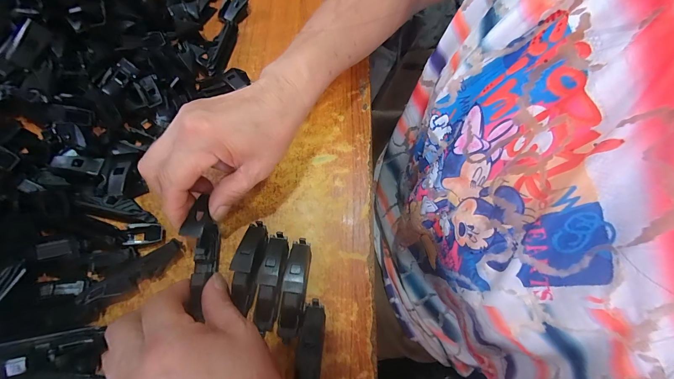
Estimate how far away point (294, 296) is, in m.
0.232
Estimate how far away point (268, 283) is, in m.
0.232
